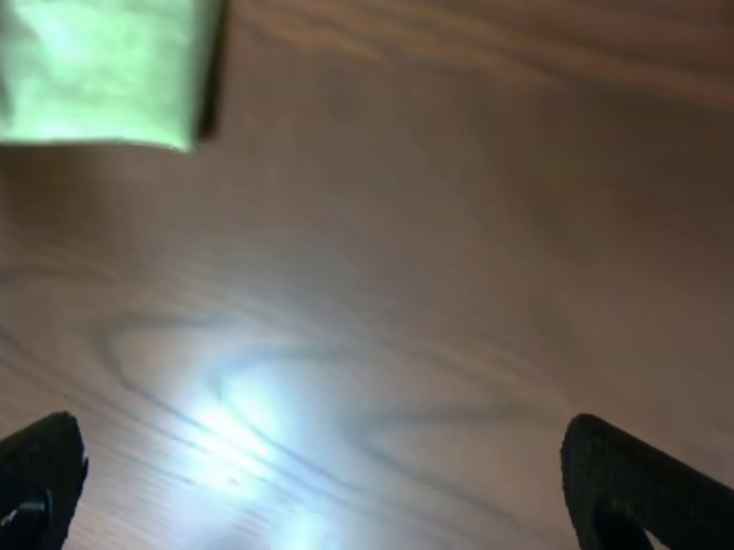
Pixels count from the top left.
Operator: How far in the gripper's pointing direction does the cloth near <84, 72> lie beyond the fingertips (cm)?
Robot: 25.5
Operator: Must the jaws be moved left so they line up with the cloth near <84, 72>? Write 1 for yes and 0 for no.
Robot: 1
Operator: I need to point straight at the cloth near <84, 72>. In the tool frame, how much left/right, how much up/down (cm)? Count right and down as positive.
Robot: (-14.4, -5.8)
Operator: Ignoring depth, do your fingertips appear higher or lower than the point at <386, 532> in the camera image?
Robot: higher
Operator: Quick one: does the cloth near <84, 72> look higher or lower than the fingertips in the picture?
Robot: higher
